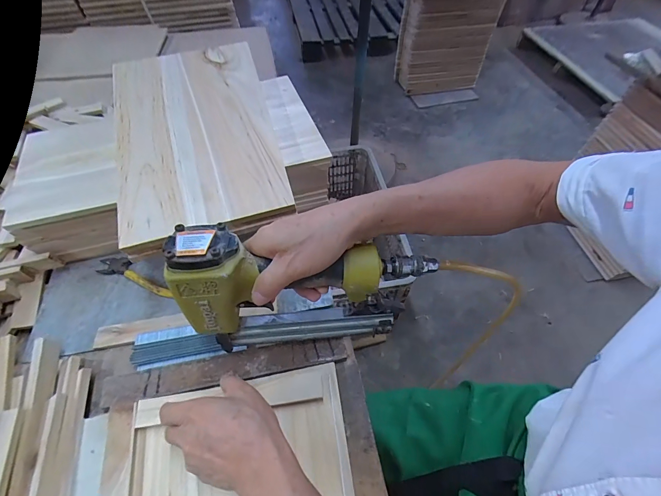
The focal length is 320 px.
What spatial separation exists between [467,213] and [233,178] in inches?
10.83

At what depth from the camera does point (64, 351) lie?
0.405 m

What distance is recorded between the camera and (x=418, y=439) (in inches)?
16.91

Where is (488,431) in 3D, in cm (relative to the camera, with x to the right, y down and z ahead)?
(19.1, 22.3, 39.0)

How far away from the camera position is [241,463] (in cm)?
26.2

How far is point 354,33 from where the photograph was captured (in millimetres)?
2252

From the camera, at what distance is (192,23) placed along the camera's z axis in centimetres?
117.5

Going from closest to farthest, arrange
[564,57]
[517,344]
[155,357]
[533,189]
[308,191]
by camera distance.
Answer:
[533,189] → [155,357] → [308,191] → [517,344] → [564,57]

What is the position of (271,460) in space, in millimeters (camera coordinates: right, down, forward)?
(-47, 169, 256)

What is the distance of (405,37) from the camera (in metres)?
1.728

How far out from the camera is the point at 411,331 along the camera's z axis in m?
1.068

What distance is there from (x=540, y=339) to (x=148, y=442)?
1.158 metres

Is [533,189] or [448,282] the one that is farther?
[448,282]

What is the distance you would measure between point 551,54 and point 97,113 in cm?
248.0

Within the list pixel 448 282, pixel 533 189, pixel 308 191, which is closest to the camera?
pixel 533 189

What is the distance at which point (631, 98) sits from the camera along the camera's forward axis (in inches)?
37.77

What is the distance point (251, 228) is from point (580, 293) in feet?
4.323

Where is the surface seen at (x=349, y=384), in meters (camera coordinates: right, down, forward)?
(0.023, 0.161, 0.378)

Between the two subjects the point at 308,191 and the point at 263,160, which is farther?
the point at 308,191

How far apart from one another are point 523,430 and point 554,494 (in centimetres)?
18.0

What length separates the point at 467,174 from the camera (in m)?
0.320

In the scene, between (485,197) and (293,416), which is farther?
(293,416)

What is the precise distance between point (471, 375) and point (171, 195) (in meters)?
1.013
